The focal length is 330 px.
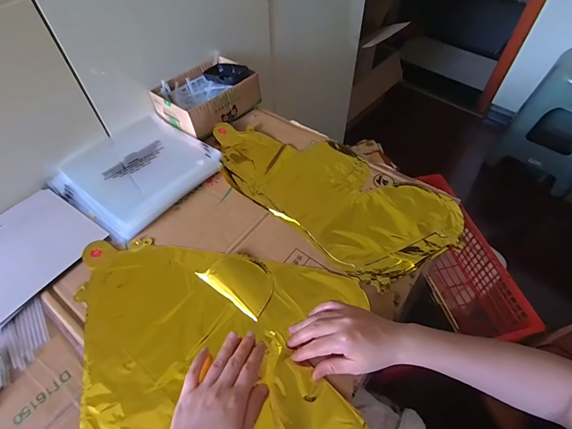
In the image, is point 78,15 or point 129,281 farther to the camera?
point 78,15

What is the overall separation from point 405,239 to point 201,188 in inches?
13.95

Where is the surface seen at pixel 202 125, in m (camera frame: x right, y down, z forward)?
(-0.161, -0.171, 0.641)

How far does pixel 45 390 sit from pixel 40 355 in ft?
0.157

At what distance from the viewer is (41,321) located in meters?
0.458

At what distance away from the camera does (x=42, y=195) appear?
0.584m

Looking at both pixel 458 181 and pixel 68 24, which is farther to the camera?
pixel 458 181

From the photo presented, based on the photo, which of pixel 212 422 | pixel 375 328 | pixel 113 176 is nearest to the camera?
pixel 212 422

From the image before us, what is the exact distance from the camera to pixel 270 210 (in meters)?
0.555

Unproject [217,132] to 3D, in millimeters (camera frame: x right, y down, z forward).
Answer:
(-134, -164, 661)

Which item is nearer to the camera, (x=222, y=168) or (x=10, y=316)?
(x=10, y=316)

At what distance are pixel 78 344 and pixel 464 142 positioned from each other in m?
2.030

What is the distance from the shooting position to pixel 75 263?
1.651 ft

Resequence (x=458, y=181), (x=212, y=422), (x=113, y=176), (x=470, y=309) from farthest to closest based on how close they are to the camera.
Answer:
1. (x=458, y=181)
2. (x=470, y=309)
3. (x=113, y=176)
4. (x=212, y=422)

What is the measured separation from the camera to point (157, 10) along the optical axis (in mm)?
646

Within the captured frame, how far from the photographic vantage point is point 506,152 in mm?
1785

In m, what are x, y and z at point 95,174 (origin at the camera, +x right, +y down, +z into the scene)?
(-0.335, -0.072, 0.597)

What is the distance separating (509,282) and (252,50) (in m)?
0.841

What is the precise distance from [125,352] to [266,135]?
1.441 feet

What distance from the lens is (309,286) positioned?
1.573 feet

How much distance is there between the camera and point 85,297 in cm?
47.3

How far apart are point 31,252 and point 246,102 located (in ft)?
1.501

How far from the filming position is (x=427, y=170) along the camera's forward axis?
2.102 meters
